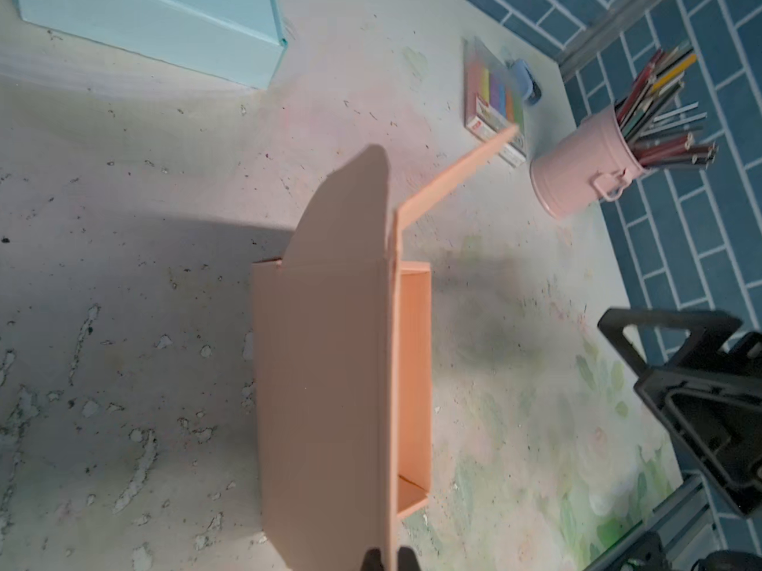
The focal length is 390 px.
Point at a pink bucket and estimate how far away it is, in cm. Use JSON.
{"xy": [589, 169], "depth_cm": 49.7}
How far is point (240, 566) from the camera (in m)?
0.229
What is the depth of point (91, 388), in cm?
20.9
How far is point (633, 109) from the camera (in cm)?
43.8
